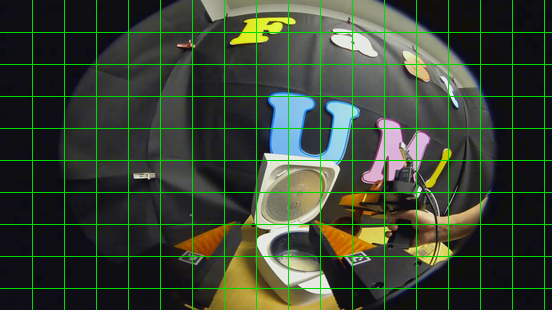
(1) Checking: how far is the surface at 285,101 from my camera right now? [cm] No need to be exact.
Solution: I'd say 48 cm.
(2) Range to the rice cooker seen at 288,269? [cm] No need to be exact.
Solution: About 23 cm.
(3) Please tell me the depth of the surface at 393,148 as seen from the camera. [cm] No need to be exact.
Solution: Somewhere near 46 cm.
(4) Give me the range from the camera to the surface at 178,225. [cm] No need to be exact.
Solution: It's about 52 cm away.
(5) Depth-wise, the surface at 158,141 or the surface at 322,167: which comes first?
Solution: The nearer one is the surface at 322,167.
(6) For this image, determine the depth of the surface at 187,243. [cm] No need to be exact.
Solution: That's 8 cm.
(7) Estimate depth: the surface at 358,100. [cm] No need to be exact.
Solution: I'd say 45 cm.
